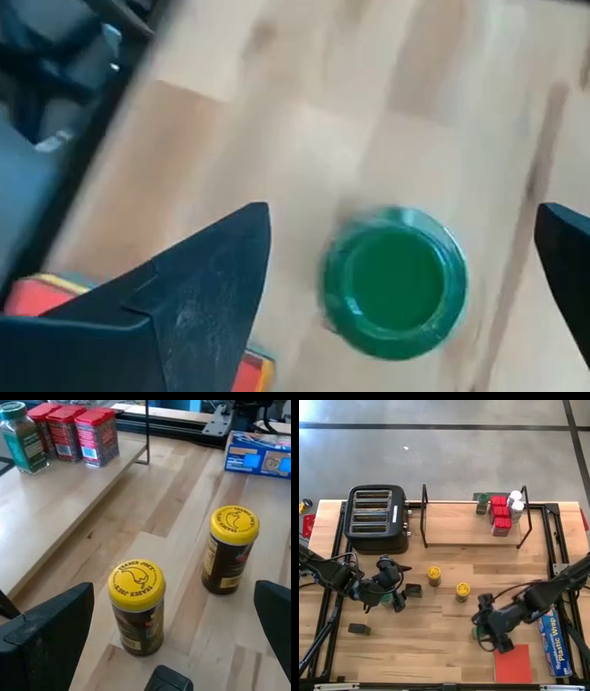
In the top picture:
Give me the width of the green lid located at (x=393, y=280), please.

4.3 centimeters

